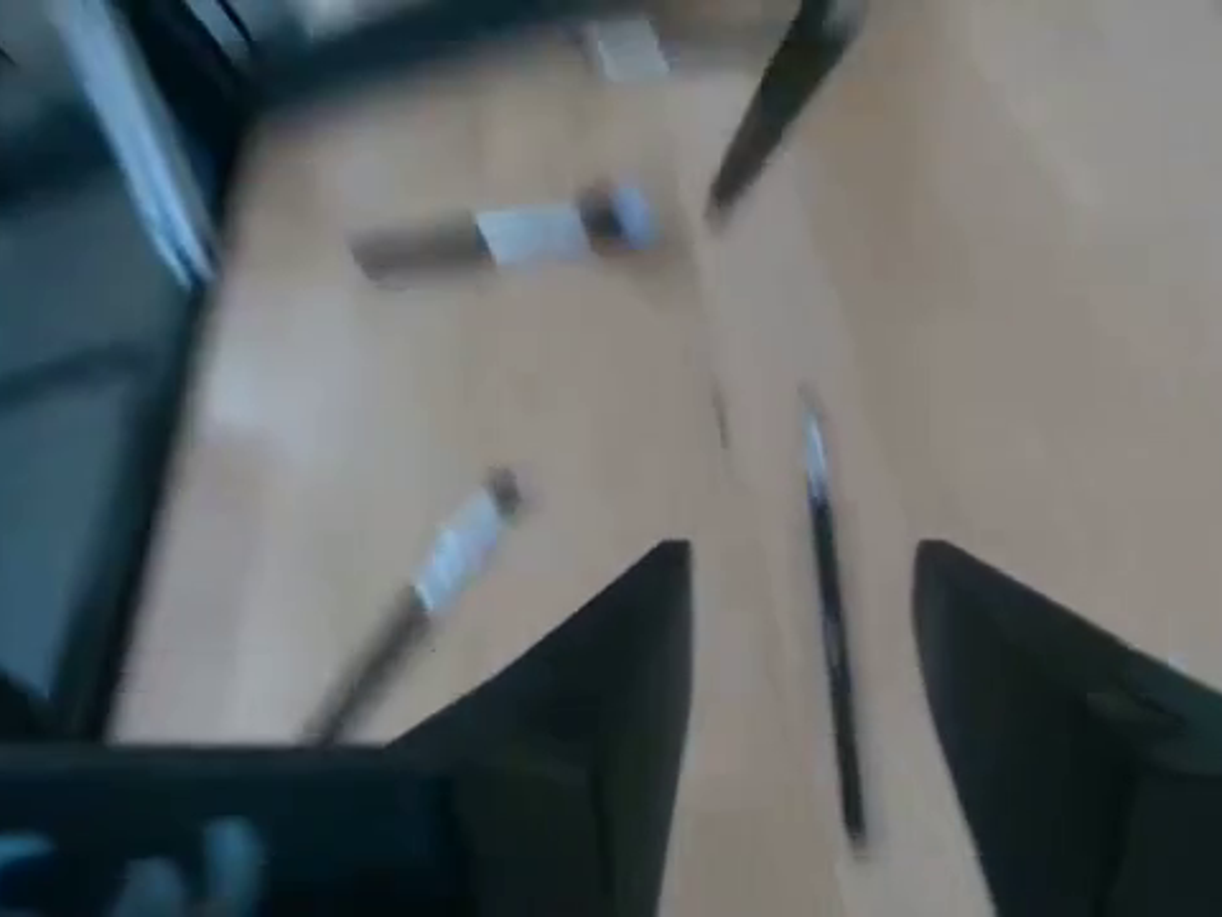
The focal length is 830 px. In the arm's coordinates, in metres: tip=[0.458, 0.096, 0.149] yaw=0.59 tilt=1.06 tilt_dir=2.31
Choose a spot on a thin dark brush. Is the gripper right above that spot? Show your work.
Thin dark brush: at (826, 612)
Going straight down, the gripper lands at: (889, 850)
Offset right in the picture: about -0.010 m
Offset up in the picture: about 0.066 m
Picture right, in the arm's axes = (cos(yaw), sin(yaw)) = (cos(0.59), sin(0.59)) = (0.831, 0.556)
Picture up, in the arm's axes = (-sin(yaw), cos(yaw)) = (-0.556, 0.831)
Move = offset right * picture right + offset up * picture up = -0.010 * (0.831, 0.556) + 0.066 * (-0.556, 0.831) = (-0.045, 0.049) m
Goal = tip + move = (0.458, 0.096) + (-0.045, 0.049) = (0.413, 0.145) m
Length of the move = sqrt((-0.045)^2 + 0.049^2) = 0.067 m
Lined up (within 0.02 m)? 0.067 >= 0.02, so no
